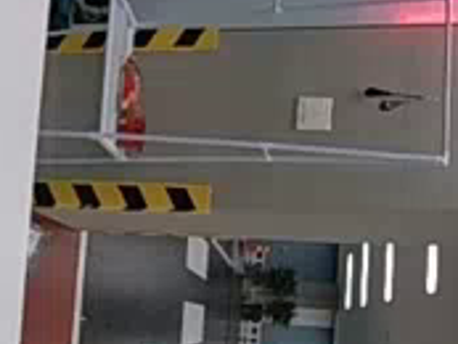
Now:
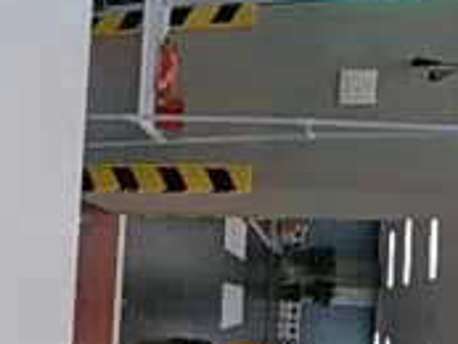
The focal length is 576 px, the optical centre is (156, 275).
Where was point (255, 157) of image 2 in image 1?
[214, 178]
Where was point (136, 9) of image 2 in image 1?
[101, 29]
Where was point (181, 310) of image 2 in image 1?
[141, 329]
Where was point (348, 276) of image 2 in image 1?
[306, 297]
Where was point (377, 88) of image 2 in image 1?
[332, 115]
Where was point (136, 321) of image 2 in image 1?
[95, 339]
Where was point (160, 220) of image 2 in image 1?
[120, 238]
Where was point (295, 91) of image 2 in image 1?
[254, 115]
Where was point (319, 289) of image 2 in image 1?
[278, 310]
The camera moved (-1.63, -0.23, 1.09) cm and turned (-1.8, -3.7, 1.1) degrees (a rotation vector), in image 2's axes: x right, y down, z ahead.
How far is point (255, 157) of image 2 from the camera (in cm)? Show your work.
In image 1: (214, 178)
Lens distortion: small
With the camera's turn undone = (214, 178) rotated by (1.8, 3.7, -1.1) degrees = (250, 157)
Shift in x = 250 - 255 = -5 px, too small to triangulate
Estimated depth ~ 213.5 cm
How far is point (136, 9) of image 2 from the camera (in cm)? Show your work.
In image 1: (101, 29)
Lens distortion: small
With the camera's turn undone = (101, 29) rotated by (1.8, 3.7, -1.1) degrees = (133, 9)
Shift in x = 133 - 136 = -3 px, too small to triangulate
Estimated depth ~ 225.2 cm
